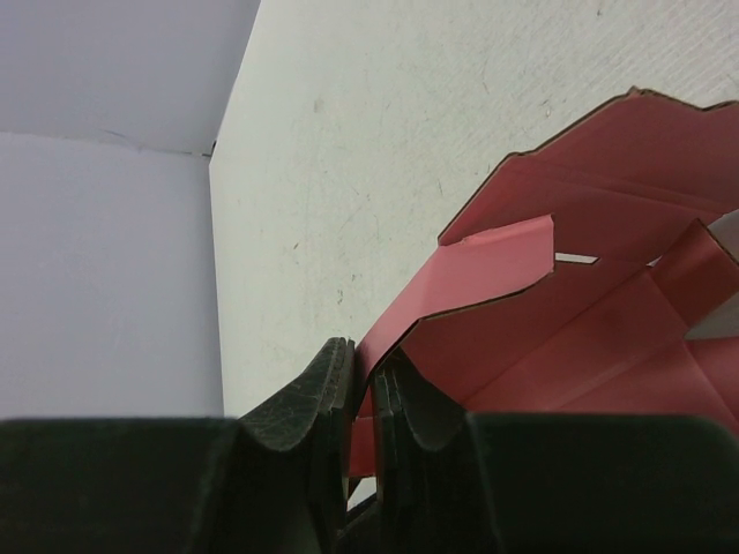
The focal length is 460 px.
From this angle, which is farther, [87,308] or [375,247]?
[87,308]

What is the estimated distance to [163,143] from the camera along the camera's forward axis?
858mm

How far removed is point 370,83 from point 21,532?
319 mm

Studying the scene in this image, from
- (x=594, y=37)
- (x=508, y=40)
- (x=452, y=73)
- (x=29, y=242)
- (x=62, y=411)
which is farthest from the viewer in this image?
(x=29, y=242)

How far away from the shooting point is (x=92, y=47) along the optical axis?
64.0 cm

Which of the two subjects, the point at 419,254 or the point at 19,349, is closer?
the point at 419,254

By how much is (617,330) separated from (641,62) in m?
0.09

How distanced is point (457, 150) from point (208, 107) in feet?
2.26

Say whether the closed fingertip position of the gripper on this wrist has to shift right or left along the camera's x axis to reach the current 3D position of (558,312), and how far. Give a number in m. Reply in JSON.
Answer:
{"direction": "right", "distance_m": 0.069}

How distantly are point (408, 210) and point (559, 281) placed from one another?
134 mm

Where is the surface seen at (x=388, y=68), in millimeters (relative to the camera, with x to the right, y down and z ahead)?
(14, -132, 288)

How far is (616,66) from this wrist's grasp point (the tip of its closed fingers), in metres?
0.13

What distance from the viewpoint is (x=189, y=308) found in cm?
79.6

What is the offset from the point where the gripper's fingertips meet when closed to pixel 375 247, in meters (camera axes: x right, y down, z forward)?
(0.009, -0.037, 0.149)

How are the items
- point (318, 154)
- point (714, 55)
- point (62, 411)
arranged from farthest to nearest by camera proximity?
point (62, 411) → point (318, 154) → point (714, 55)

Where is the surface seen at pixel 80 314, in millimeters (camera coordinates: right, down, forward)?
(-456, 62, 717)

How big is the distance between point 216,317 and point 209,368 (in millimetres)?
91

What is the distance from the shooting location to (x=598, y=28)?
0.523 feet

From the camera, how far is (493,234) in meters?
0.11

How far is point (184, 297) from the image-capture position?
79.8 cm

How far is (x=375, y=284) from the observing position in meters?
0.30

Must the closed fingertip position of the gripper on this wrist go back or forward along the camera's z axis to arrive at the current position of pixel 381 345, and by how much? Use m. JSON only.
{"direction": "back", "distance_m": 0.034}

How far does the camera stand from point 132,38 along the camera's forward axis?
637 millimetres

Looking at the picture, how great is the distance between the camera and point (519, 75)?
191 millimetres

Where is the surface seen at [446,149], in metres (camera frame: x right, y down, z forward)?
(0.041, -0.065, 0.234)

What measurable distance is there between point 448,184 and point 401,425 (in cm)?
17.5
